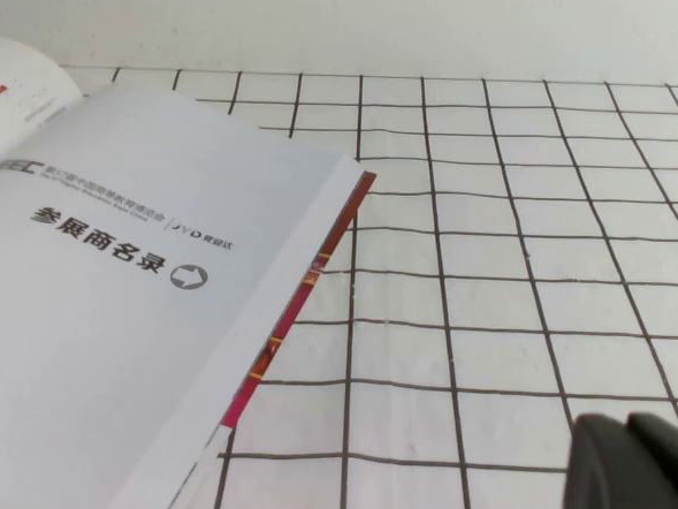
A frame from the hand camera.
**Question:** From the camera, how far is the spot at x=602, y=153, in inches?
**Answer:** 18.9

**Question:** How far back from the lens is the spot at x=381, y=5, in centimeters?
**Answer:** 53.1

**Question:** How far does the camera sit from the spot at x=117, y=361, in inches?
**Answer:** 12.2

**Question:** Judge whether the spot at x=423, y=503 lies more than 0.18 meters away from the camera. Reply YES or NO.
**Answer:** YES.

